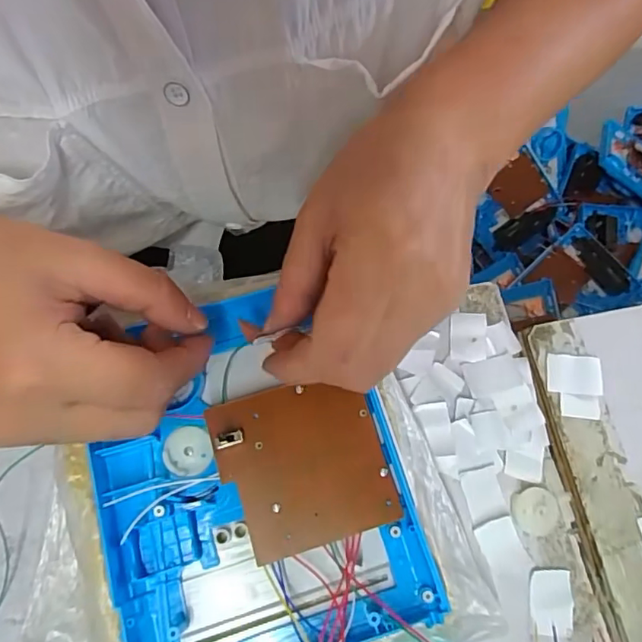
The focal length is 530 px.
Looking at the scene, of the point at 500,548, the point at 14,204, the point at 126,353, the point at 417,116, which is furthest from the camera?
the point at 500,548

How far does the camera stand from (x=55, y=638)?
24.7 centimetres

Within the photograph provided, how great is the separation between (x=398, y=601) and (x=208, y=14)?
10.10 inches

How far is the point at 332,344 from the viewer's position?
193 mm

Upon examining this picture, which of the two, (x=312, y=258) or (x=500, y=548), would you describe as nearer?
(x=312, y=258)

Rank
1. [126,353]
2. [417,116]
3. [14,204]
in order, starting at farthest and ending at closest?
1. [14,204]
2. [417,116]
3. [126,353]

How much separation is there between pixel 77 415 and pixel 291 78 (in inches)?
6.52

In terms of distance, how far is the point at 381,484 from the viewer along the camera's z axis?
0.24 metres

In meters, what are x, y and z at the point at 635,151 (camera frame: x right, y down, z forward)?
(0.495, -0.266, 0.840)

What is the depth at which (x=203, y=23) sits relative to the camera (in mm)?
215

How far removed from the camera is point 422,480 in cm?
25.0

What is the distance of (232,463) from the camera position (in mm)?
243

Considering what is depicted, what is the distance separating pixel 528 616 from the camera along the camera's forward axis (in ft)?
0.86

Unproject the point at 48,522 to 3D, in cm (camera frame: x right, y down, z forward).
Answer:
(-13.5, 10.0, 26.4)

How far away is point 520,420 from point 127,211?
0.24m

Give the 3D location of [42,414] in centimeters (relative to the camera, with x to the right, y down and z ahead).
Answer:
(-9.6, 3.2, 18.5)

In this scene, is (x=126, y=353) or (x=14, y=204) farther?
(x=14, y=204)

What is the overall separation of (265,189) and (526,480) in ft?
0.67

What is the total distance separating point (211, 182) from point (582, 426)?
8.85 inches

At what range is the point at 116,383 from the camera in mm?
183

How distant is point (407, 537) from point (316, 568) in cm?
4.2

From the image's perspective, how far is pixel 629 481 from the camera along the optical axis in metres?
0.27
